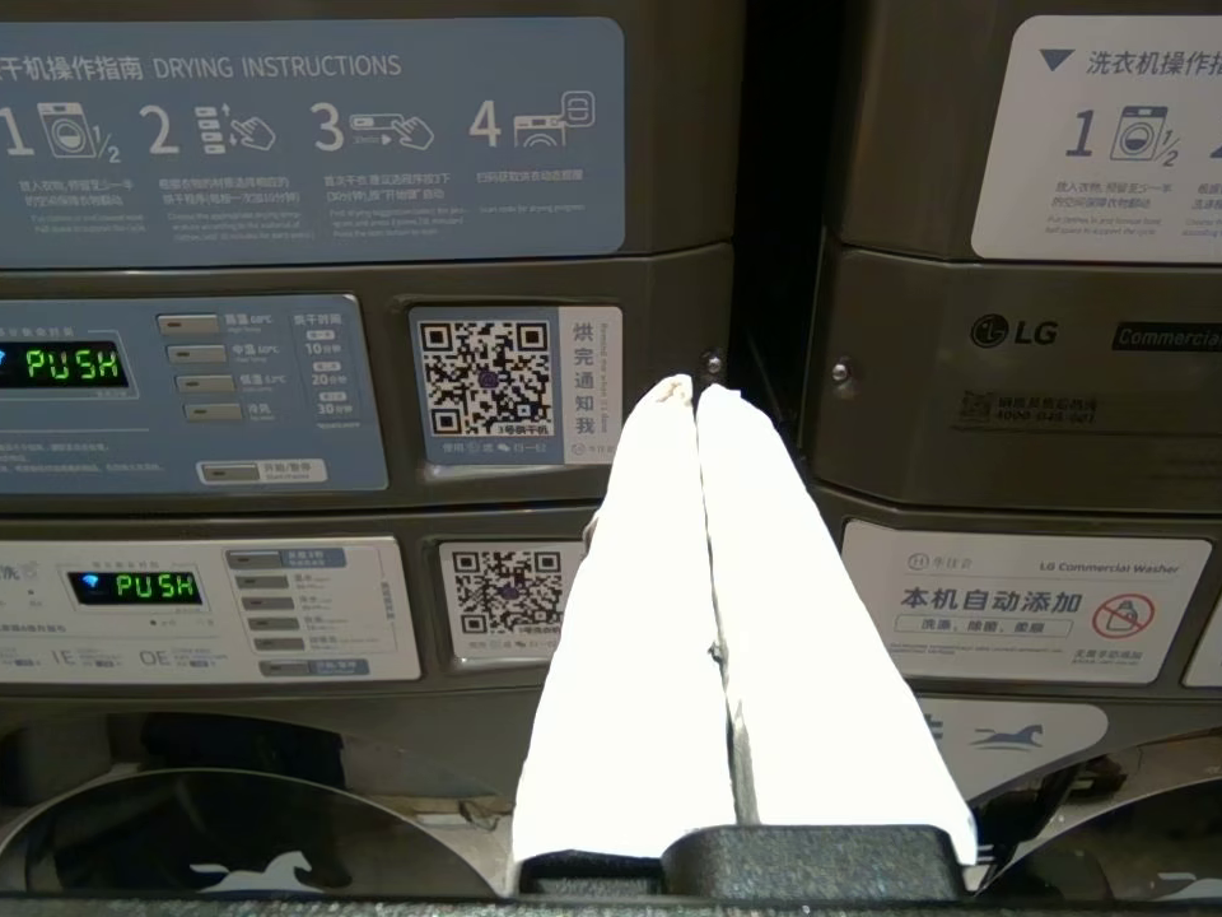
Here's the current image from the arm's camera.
Operator: Estimate how far from the lens the QR sticker at [484, 358] is. [cm]
Robot: 40.5 centimeters
Operator: Estimate how far from the lens the QR code label at [507, 581] is. [cm]
Robot: 47.7 centimeters
Operator: Edge to edge, how wide is the QR sticker at [484, 358]? [cm]
Robot: 6.3 centimeters
Operator: Kindly provide the distance between the QR code label at [507, 581] and the QR sticker at [484, 358]. [cm]
Robot: 13.8 centimeters
